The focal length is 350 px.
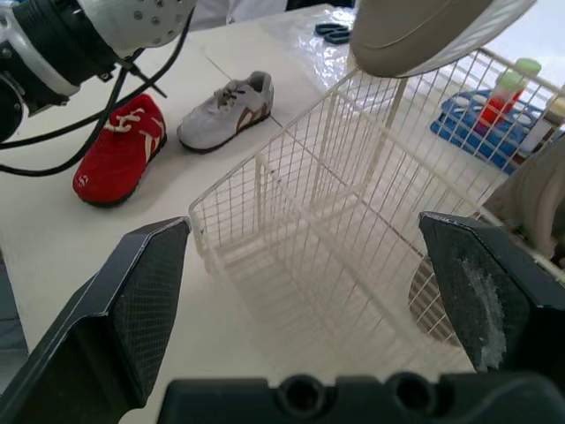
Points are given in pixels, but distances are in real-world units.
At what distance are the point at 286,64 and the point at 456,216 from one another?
2.009ft

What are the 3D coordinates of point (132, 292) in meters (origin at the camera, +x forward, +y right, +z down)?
(0.066, -0.029, 0.015)

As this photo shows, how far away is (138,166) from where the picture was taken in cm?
40.7

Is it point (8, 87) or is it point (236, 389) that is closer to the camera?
point (236, 389)

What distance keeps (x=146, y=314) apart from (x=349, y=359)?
0.935 ft

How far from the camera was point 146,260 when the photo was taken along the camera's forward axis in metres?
0.072

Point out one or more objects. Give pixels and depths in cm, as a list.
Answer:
- red shoe (118,149): 40.2 cm

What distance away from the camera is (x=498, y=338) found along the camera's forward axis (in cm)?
6.6

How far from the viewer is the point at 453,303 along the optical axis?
8.3 cm

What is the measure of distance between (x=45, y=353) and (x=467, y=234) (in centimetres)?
8.4

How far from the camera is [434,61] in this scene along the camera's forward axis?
0.178 metres

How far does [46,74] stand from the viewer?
23.5cm

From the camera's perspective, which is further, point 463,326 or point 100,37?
point 100,37

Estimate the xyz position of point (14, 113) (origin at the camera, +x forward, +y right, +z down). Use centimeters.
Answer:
(23.4, -18.6, -6.8)

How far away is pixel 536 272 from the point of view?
0.207 ft

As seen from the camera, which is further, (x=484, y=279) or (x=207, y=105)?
(x=207, y=105)

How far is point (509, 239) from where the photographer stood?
0.072 meters

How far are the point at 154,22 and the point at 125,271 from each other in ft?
0.772
